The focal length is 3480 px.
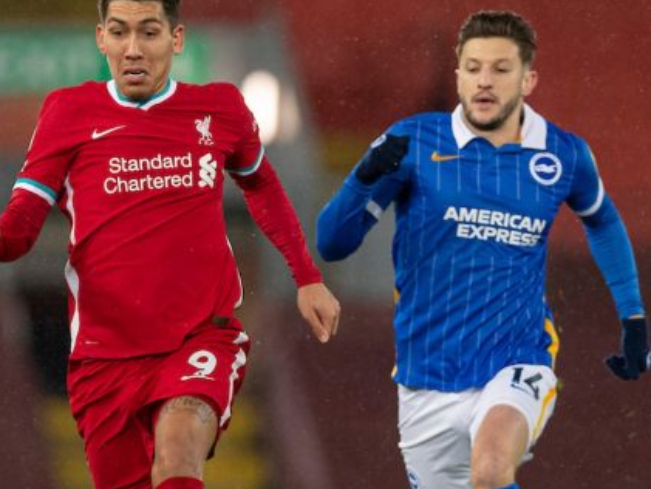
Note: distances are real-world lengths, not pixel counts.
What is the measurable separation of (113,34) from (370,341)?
29.8 m

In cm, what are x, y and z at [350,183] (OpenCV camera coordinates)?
(8, -19, 1064)

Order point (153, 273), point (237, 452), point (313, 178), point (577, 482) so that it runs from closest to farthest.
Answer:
point (153, 273) → point (237, 452) → point (313, 178) → point (577, 482)

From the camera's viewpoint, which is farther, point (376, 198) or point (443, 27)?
point (443, 27)

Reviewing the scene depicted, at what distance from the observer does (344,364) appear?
41.5 meters

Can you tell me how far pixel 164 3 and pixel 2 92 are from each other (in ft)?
89.7

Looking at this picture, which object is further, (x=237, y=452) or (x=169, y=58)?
(x=237, y=452)

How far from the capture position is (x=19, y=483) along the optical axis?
3576cm

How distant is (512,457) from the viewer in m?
10.1

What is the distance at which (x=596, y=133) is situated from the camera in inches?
1936

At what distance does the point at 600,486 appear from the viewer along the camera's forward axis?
4124 centimetres

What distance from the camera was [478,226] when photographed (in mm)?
10584

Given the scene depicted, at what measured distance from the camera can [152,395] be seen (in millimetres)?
9818

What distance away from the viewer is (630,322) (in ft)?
37.3

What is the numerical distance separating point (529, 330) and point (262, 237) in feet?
71.3

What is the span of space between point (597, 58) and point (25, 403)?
15.2 metres

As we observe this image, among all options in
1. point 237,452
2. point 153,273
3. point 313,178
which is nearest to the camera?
point 153,273

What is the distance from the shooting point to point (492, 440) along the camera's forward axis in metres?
10.1

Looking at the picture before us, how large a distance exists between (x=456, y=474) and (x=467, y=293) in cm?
73

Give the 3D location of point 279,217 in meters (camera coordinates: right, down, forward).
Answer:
(-0.14, -0.08, 10.63)

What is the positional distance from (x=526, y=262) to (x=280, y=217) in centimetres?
76

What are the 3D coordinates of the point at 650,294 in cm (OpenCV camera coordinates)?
(384, 59, 4130)

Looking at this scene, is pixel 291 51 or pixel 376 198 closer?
pixel 376 198
